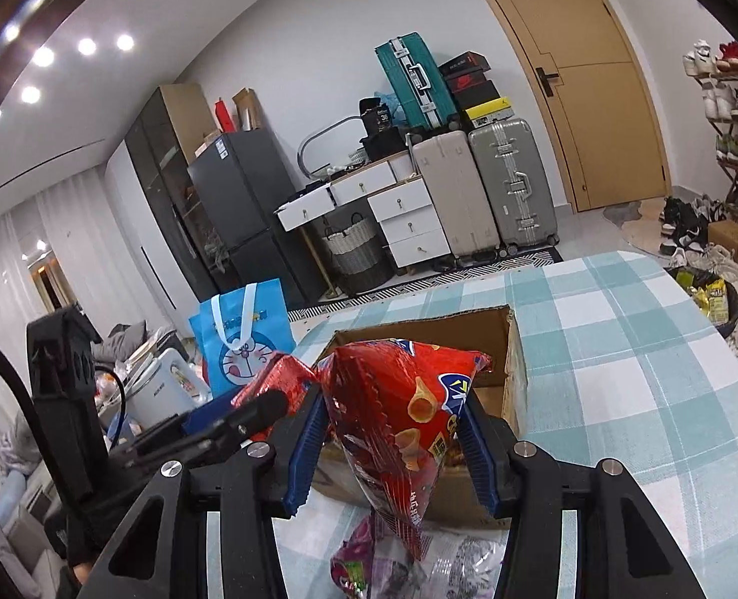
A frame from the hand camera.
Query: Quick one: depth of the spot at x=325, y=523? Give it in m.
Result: Around 0.235m
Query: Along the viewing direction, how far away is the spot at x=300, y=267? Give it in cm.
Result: Around 217.6cm
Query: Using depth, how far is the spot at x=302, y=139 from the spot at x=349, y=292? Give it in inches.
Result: Around 50.3in
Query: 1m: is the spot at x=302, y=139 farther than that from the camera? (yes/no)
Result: Yes
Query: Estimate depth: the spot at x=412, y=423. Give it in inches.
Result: Around 3.5in
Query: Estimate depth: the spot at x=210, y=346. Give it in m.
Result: Around 0.653m
